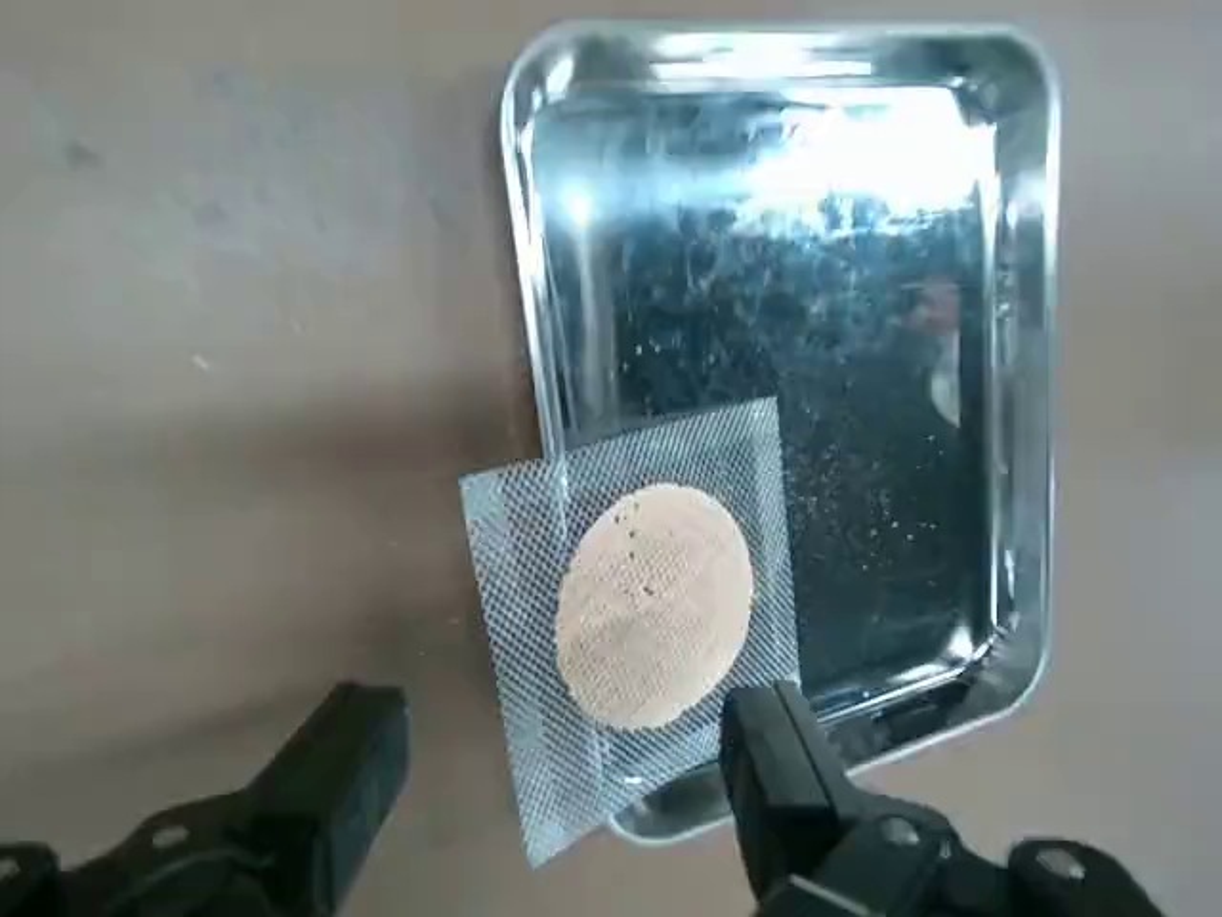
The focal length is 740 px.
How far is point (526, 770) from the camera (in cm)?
22.3
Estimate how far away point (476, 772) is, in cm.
25.1
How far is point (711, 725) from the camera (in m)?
0.27
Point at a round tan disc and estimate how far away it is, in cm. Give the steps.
Pixel: (653, 602)
Edge pixels: (654, 484), (654, 728)
Size in pixels = 728 - 484 = 244 px
Real size: about 8.4 cm
Depth = focal length * real size / size in pixels = 740 * 8.4 / 244 = 25.5 cm
